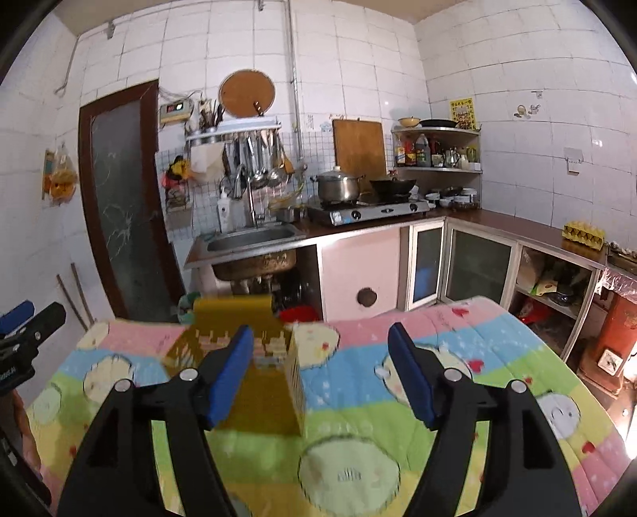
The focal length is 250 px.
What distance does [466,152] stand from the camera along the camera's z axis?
5.163 ft

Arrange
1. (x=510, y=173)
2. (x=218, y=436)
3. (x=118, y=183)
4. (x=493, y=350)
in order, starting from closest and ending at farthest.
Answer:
(x=218, y=436) < (x=493, y=350) < (x=118, y=183) < (x=510, y=173)

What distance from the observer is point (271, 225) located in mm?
1454

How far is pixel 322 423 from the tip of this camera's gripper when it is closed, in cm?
22.6

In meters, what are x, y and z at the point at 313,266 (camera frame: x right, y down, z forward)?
(-0.030, 0.028, 1.233)

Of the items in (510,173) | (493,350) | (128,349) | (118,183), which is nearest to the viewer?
(493,350)

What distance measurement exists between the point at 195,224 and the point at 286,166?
690mm

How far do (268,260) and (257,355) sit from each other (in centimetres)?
87.8

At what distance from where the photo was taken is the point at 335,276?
1.308 metres

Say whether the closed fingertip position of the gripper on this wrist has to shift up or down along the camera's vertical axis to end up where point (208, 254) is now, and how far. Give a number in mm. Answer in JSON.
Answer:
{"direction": "up", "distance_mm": 65}

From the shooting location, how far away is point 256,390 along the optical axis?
0.222 metres

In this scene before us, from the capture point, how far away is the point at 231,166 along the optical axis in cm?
134.2

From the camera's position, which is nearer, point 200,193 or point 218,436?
point 218,436

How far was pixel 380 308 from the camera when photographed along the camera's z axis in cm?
153.9

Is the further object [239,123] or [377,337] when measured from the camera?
[239,123]

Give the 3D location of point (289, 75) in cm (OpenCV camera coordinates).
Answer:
(-20.8, -127.6, 132.6)

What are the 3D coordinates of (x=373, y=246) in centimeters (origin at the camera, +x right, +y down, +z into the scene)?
(30.3, -8.0, 135.0)

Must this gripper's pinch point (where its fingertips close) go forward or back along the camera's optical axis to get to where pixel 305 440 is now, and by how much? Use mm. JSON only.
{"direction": "forward", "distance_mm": 116}

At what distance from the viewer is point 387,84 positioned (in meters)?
1.611

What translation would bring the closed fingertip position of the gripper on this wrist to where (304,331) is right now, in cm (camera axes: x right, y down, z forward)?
(-2.9, 9.8, 32.6)

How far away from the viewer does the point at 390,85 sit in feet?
5.318

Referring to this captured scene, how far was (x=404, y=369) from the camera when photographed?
91 mm

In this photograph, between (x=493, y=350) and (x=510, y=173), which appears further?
(x=510, y=173)

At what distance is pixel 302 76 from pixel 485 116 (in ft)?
4.689

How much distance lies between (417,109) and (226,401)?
7.924ft

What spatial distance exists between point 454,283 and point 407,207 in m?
0.633

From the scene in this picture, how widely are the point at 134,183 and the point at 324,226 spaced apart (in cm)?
125.0
